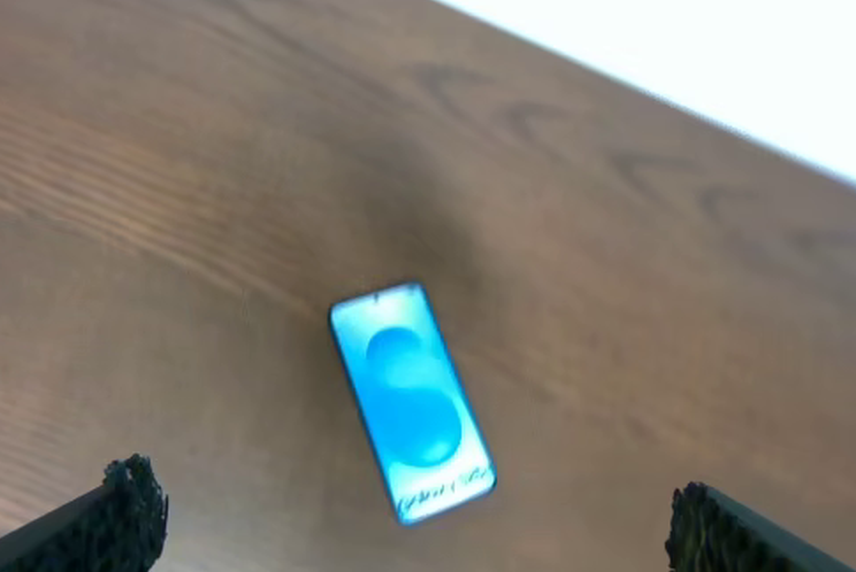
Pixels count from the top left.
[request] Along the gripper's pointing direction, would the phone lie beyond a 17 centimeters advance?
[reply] Yes.
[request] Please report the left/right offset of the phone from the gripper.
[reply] The side-to-side move that centers the gripper on the phone is 0.6 centimeters right.
